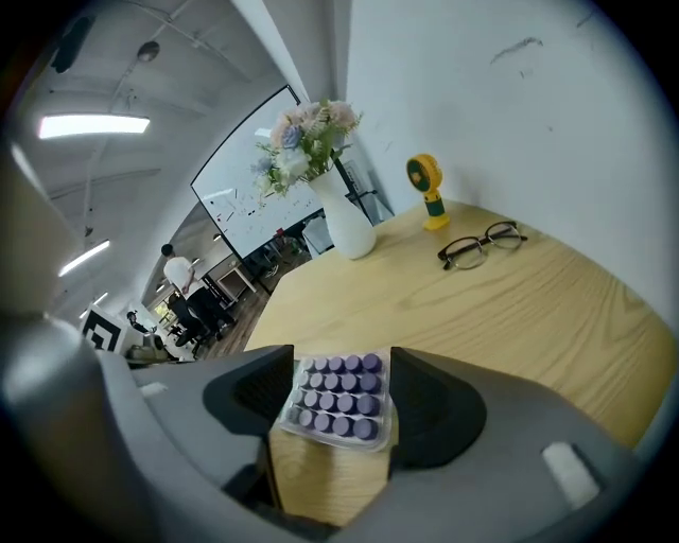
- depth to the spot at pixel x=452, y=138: 0.229 m
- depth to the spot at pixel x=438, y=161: 0.322 m
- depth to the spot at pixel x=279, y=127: 0.216 m
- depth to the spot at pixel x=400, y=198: 0.782 m
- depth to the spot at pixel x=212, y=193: 1.043 m
